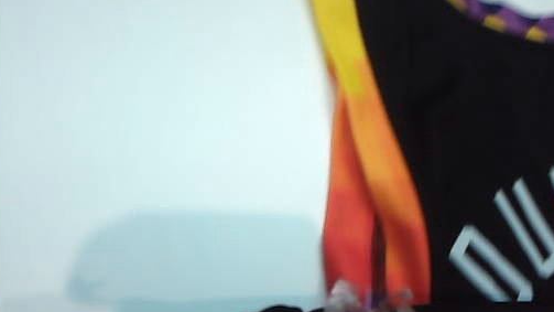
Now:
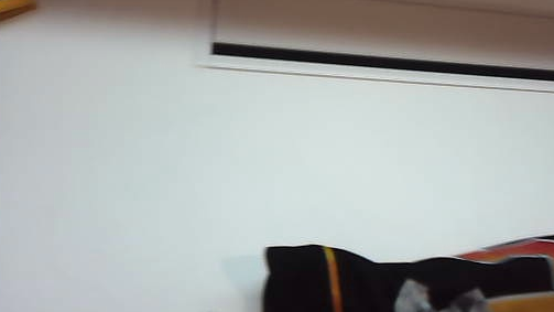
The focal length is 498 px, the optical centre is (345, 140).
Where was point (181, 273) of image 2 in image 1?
[3, 38]
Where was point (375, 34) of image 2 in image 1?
out of view
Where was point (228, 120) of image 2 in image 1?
out of view
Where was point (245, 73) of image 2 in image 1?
out of view
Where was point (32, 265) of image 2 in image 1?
out of view
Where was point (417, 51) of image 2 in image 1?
out of view
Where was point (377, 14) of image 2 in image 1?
out of view
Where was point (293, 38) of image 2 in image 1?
out of view
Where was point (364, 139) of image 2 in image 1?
out of view
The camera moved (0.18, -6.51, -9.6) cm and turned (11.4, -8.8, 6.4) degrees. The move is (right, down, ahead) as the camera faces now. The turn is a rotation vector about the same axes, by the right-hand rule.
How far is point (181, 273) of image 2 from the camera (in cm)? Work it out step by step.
In image 1: (3, 38)
Lens distortion: small
Corrected for the turn = (3, 38) rotated by (-11.4, 8.8, -6.4) degrees = (106, 174)
Parallax in y = 174 − 273 = -99 px
Pixels from centre = 174 − 140 = 34 px
Depth = (focal length × move down − pixels from centre × move ahead) / parallax = (498 × (-6.51) − 34 × (-9.6)) / (-99) = (-3241.98 − (-326.4)) / (-99) = -2915.58 / (-99) = 29.5 cm
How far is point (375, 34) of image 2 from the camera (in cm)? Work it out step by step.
In image 1: out of view, so can't triangulate
Depth ≈ 45.8 cm
